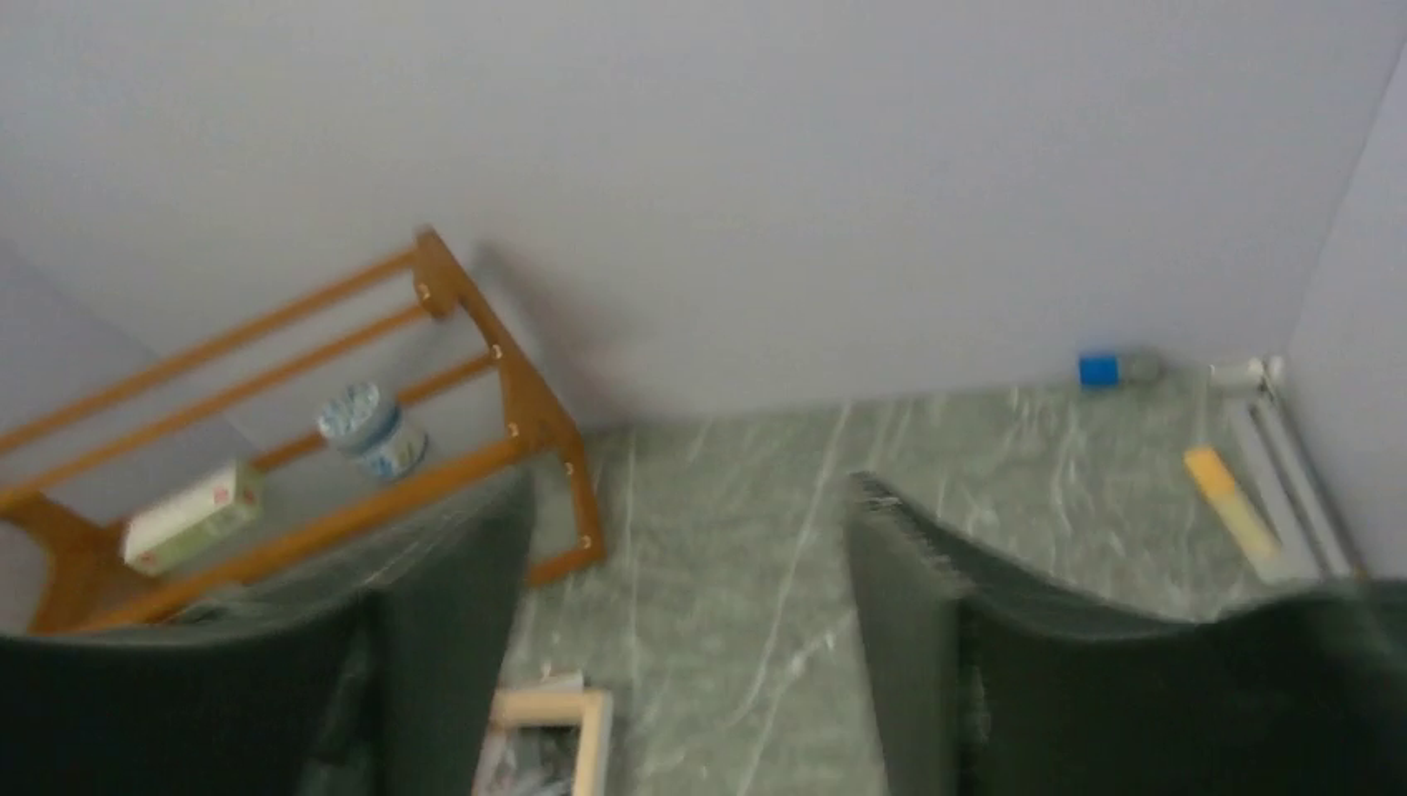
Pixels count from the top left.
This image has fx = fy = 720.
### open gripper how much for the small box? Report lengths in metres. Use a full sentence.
A grasp on the small box requires a jaw opening of about 0.058m.

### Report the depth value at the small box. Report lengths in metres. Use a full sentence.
The z-distance from the camera to the small box is 0.655m.

